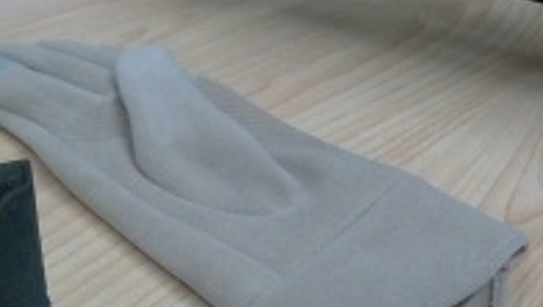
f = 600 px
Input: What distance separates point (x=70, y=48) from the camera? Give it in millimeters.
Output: 284mm
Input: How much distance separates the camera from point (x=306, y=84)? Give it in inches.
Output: 11.5in
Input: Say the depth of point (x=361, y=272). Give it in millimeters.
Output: 179mm
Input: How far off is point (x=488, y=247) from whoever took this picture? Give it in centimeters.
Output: 19.0cm
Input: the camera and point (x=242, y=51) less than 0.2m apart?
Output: no
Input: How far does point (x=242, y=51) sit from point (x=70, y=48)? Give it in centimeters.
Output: 8.7cm
